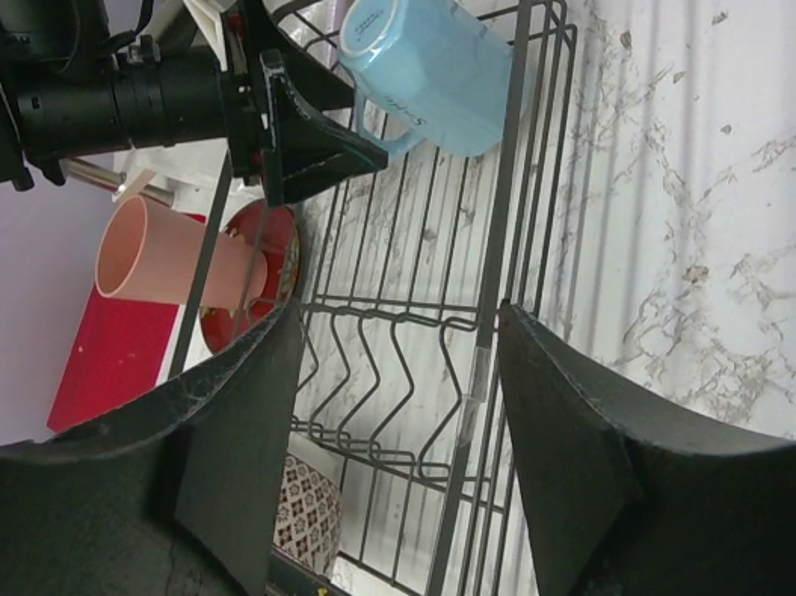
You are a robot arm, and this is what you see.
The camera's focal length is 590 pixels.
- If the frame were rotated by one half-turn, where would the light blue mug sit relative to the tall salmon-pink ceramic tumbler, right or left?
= left
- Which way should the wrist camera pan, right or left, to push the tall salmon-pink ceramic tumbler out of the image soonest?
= right
